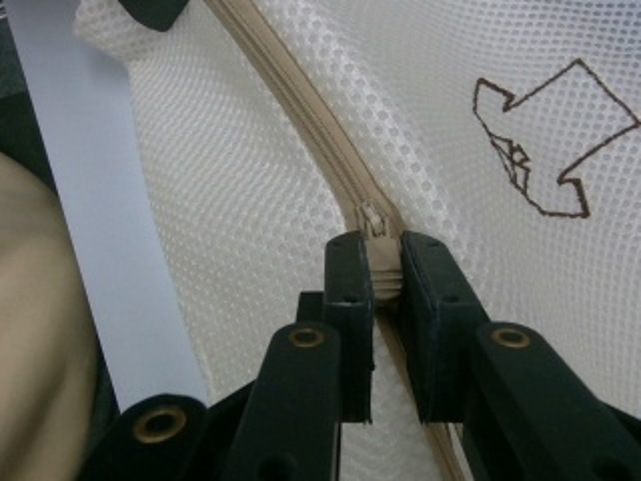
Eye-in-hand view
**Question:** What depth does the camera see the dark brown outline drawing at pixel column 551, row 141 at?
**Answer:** 6.5 inches

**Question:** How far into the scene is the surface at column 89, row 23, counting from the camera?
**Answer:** 7.0 inches

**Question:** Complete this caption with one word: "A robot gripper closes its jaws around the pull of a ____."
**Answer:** Zipper

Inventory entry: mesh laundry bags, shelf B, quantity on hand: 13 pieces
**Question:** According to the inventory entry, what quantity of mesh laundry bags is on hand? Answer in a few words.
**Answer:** 13 pieces

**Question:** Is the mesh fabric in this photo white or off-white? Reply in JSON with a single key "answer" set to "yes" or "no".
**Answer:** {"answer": "yes"}

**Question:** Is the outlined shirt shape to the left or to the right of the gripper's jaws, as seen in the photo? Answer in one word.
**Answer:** Right

